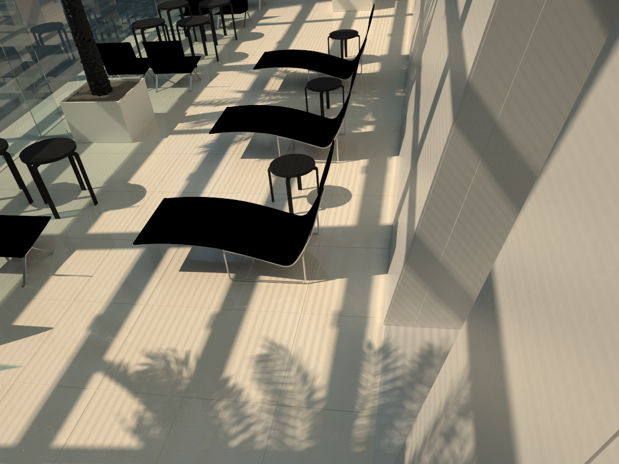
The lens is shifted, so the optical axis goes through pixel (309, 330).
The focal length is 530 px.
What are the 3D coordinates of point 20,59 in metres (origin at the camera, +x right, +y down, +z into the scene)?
(-4.36, -4.08, 7.95)

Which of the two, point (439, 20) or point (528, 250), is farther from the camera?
point (439, 20)

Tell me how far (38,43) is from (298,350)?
756 centimetres

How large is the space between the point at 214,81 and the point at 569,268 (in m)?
10.3

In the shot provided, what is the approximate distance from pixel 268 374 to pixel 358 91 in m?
6.61

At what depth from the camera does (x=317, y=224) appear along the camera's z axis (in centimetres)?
629

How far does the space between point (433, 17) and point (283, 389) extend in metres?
5.43

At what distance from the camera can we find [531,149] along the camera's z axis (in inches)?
142

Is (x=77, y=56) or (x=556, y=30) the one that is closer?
(x=556, y=30)

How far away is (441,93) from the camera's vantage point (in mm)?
4417

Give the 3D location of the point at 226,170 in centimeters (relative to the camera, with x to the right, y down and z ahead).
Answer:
(-118, -226, 746)

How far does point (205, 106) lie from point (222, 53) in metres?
2.96

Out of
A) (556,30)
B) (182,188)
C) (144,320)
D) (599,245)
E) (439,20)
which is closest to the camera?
(599,245)

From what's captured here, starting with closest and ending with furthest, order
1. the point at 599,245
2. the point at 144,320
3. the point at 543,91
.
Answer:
the point at 599,245 < the point at 543,91 < the point at 144,320

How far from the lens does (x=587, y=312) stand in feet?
3.93

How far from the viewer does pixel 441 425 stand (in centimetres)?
220

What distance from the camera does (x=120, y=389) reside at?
4637mm

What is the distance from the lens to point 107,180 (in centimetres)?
751

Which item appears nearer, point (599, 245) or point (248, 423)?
point (599, 245)

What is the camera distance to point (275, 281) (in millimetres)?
5536

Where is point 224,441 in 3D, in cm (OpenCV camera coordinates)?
(-67, 88, 416)

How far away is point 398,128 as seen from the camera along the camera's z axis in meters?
8.04

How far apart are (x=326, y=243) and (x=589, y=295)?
489 centimetres
